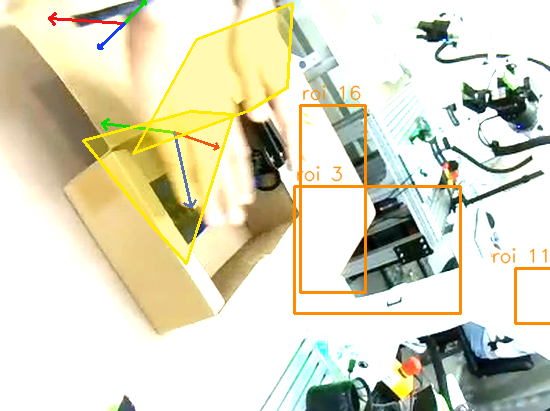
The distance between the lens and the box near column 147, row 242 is forty-five centimetres.
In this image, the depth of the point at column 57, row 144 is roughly forty-nine centimetres.
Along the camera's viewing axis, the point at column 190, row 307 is forty-six centimetres out.
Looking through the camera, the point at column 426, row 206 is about one hundred ninety-eight centimetres away.
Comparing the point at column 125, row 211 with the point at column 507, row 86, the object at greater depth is the point at column 507, row 86.
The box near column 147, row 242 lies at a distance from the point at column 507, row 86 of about seventy-five centimetres.
